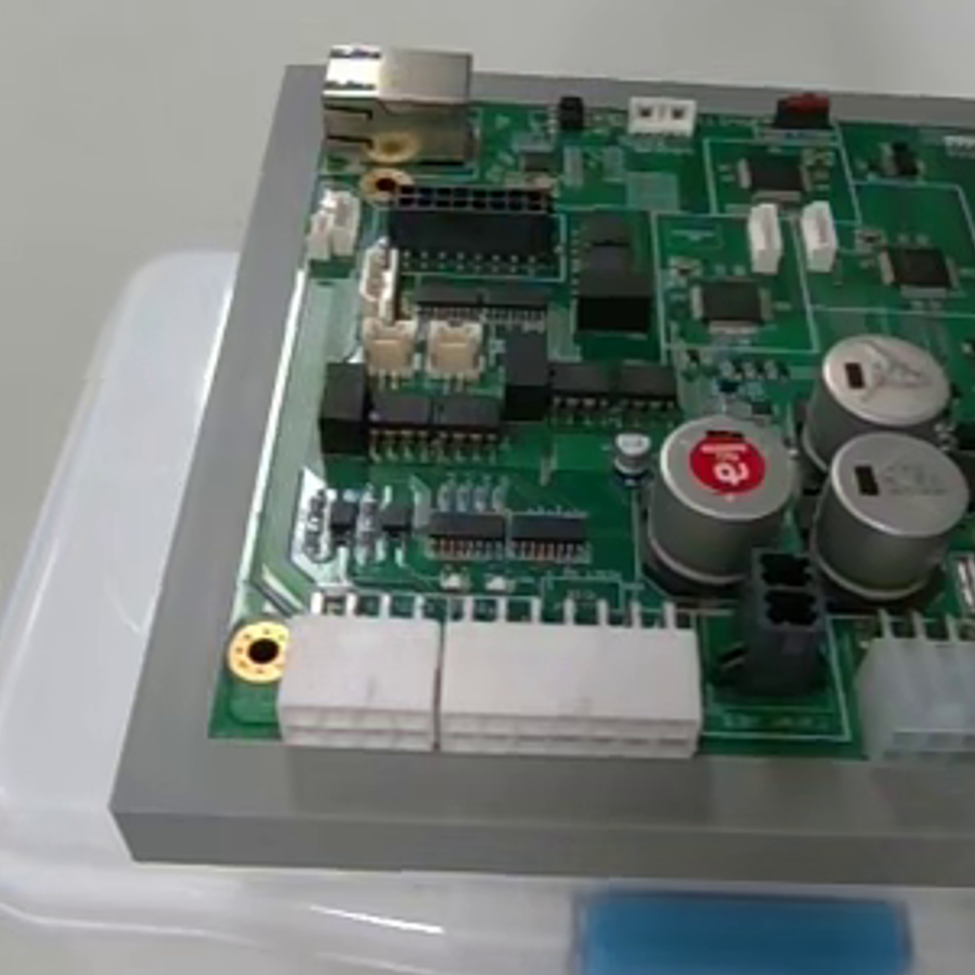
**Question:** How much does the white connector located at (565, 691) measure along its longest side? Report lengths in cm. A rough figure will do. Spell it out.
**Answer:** Three centimetres

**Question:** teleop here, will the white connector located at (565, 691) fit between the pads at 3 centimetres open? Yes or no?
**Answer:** Yes

